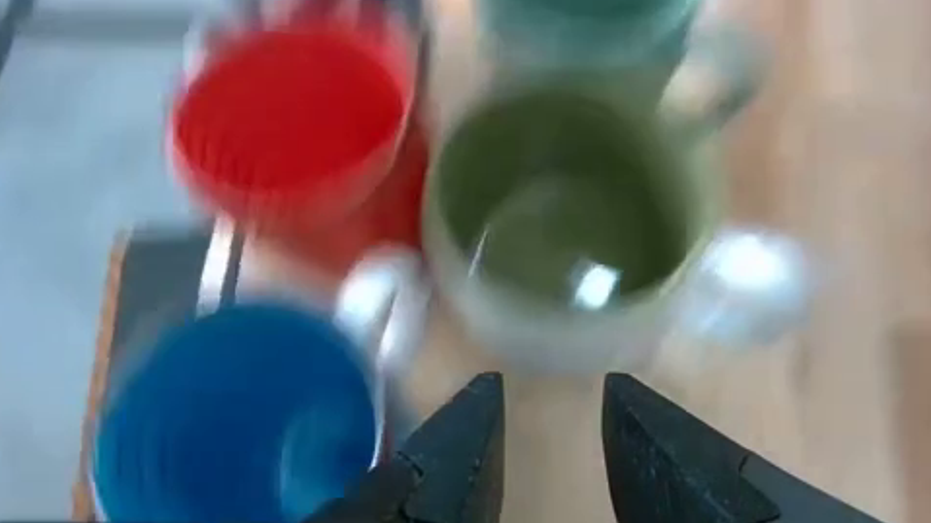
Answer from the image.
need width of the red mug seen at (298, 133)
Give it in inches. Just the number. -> 3
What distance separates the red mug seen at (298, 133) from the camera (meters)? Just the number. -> 0.24
